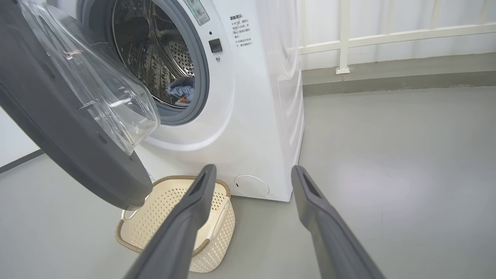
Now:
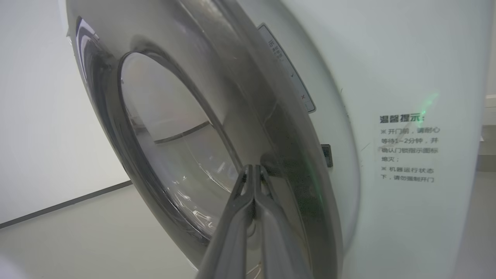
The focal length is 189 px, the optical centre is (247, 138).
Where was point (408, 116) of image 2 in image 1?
[238, 15]
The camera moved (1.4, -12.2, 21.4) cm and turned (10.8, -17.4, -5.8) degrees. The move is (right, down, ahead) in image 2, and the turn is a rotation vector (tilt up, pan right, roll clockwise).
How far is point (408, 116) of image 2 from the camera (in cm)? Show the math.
In image 1: (238, 15)
Lens distortion: small
Corrected for the turn = (238, 15) rotated by (-10.8, 17.4, 5.8) degrees = (305, 60)
Shift in x = 305 − 408 = -103 px
Pixels from centre = 305 − 247 = 58 px
Depth = (focal length × move right − pixels from centre × move ahead) / shift = (189 × 1.4 − 58 × 21.4) / (-103) = (264.6 − 1241.2) / (-103) = -976.6 / (-103) = 9.5 cm
